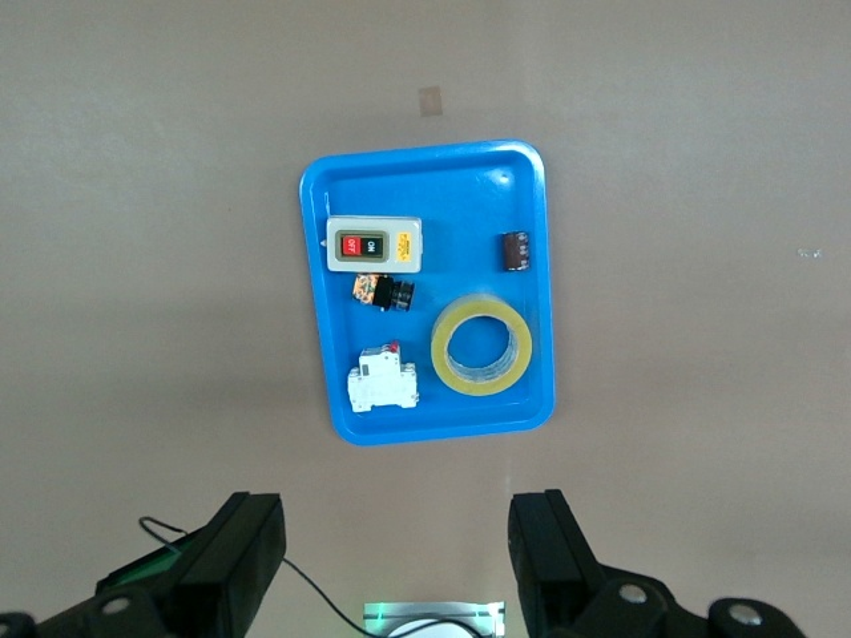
Depth reading at the tape at x=476, y=382?
Its depth is about 58.9 centimetres.

Does the width of the blue tray at x=476, y=192 exceed 40 centimetres? True or false?
false

Kindly provide the distance between the blue tray at x=476, y=192 and the tape at x=476, y=382.
21.6 centimetres or so.

What depth does the camera see the blue tray at x=476, y=192 at?
The camera is 58.4 centimetres from the blue tray at x=476, y=192.

5 centimetres wide hole, the tape at x=476, y=382 pass or not
True or false?
false

